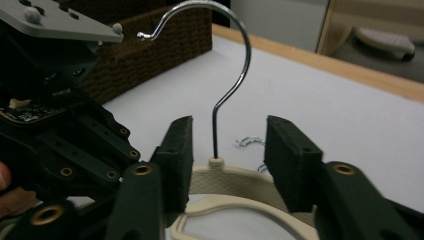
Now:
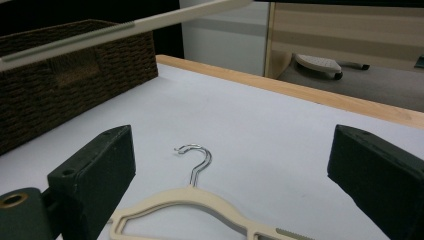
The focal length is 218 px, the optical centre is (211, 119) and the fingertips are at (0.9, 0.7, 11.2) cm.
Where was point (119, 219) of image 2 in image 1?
[181, 215]
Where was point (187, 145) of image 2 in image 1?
[250, 138]
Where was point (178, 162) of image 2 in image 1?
[239, 155]
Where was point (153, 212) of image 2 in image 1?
[214, 212]
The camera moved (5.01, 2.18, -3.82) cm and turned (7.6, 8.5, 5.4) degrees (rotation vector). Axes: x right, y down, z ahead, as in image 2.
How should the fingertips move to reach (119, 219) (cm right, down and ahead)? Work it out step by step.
In image 1: (181, 215)
Lens distortion: small
Without the rotation = (181, 215) rotated by (-7.6, -8.5, -5.4) degrees = (155, 260)
Parallax in y = 260 - 219 = 41 px
Pixels from centre = 260 - 119 = 141 px
Depth = (focal length × move down - pixels from centre × move ahead) / parallax = (218 × 2.18 - 141 × (-3.82)) / 41 = (475.24 - (-538.62)) / 41 = 1013.86 / 41 = 24.7 cm
Right of the camera ≈ -10.5 cm
Down from the camera ≈ 11.4 cm
From the fingertips = (right, down, depth) - fingertips = (-10.5, 11.4, 24.7) - (0.9, 0.7, 11.2) = (-11.4, 10.7, 13.5) cm
Between the fingers? no
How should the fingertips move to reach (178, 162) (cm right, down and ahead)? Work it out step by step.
In image 1: (239, 155)
Lens distortion: small
Without the rotation = (239, 155) rotated by (-7.6, -8.5, -5.4) degrees = (212, 184)
Parallax in x = 212 - 178 = 34 px
Pixels from centre = 212 - 211 = 1 px
Depth = (focal length × move right - pixels from centre × move ahead) / parallax = (218 × 5.01 - 1 × (-3.82)) / 34 = (1092.18 - (-3.82)) / 34 = 1096 / 34 = 32.2 cm
Right of the camera = (x - centre x) × depth / focal length = (178 - 211) × 32.2 / 218 = -4.9 cm
Down from the camera = (y - centre y) × depth / focal length = (162 - 119) × 32.2 / 218 = 6.4 cm
From the fingertips = (right, down, depth) - fingertips = (-4.9, 6.4, 32.2) - (0.9, 0.7, 11.2) = (-5.8, 5.7, 21.0) cm
Between the fingers? no
